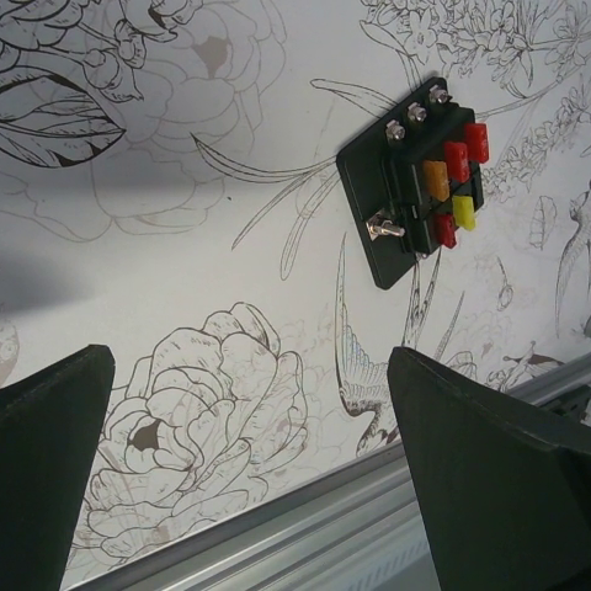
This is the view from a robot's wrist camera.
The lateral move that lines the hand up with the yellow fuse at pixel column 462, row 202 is 4.2 in to the right.
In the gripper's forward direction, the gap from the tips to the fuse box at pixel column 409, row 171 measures 3.9 in.
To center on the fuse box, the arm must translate right.
